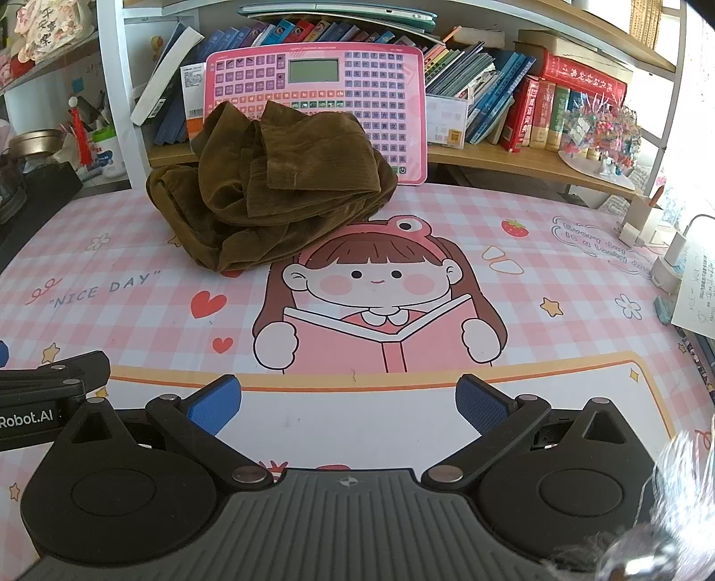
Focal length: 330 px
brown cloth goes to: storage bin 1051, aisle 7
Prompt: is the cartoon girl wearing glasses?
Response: no, she isn't wearing any glasses.

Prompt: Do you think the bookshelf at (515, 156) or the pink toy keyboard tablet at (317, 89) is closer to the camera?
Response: the pink toy keyboard tablet

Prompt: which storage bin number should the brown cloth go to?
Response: bin 1051

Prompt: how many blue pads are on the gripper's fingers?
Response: two blue pads

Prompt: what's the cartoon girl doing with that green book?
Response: reading it, but the book is pink

